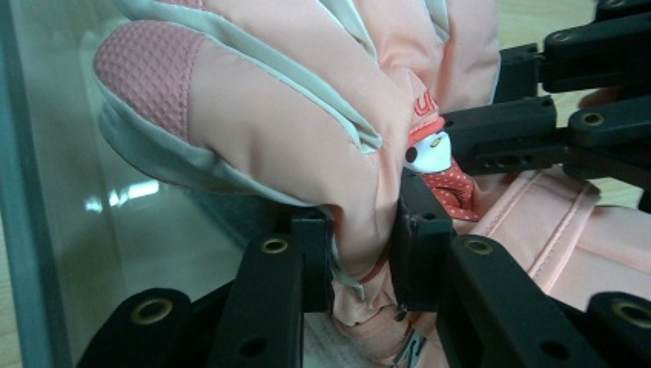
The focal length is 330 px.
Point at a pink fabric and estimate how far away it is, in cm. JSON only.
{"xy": [145, 54], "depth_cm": 6.8}
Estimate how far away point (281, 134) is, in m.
0.074
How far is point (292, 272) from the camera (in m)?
0.064
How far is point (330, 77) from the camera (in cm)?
7.8
